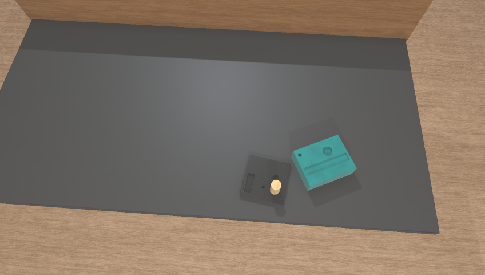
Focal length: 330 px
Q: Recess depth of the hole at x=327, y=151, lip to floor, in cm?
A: 1.0
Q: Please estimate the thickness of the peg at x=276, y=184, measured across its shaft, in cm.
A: 3.4
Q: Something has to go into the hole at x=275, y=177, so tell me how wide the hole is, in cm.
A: 2.3
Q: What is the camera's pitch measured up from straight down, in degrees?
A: 25
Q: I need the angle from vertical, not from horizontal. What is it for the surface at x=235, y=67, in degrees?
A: 90
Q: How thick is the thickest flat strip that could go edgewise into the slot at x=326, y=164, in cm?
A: 2.9
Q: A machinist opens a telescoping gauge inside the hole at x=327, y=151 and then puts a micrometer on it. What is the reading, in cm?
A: 3.5
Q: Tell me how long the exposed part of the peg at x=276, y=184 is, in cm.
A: 5.7
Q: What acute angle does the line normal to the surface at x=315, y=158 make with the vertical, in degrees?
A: 0
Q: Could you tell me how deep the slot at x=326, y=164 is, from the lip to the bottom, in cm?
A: 0.6
